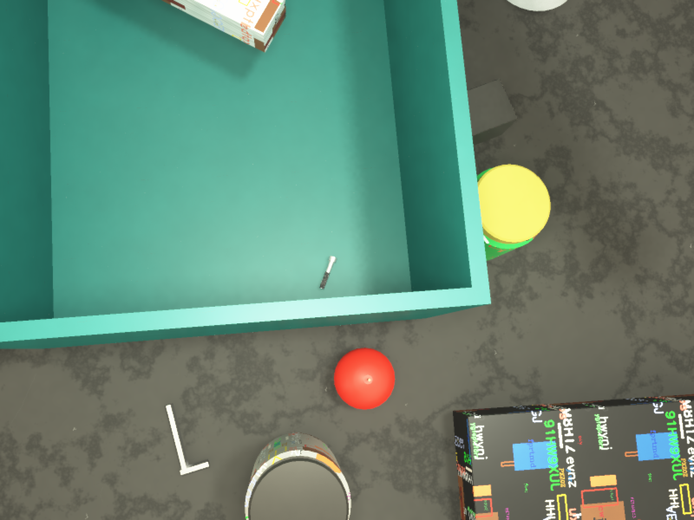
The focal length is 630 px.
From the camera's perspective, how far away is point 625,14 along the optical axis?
759mm

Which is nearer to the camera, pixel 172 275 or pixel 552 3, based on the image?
pixel 172 275

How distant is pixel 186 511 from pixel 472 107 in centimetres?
51.2

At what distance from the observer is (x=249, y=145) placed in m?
0.687

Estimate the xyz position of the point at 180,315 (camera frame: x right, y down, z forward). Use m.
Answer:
(-0.118, 0.039, 0.442)

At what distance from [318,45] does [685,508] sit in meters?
0.621

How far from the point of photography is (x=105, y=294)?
650 millimetres

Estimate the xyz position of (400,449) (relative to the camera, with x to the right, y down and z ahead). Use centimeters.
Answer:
(5.6, 20.0, 66.0)

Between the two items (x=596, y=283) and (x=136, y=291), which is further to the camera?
(x=596, y=283)

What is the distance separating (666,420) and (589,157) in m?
0.300

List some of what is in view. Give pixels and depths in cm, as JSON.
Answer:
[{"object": "hex key", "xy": [180, 447], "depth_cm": 63.1}, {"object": "bolt", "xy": [328, 271], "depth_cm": 66.8}, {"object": "jar", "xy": [511, 208], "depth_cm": 58.7}]

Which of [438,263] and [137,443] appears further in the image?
[137,443]

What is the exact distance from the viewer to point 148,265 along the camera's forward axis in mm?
658

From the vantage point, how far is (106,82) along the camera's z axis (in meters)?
0.681

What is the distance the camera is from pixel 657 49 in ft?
2.482

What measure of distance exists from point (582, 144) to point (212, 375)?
49.3cm

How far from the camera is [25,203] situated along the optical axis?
589mm

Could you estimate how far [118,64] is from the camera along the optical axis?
68.6 cm
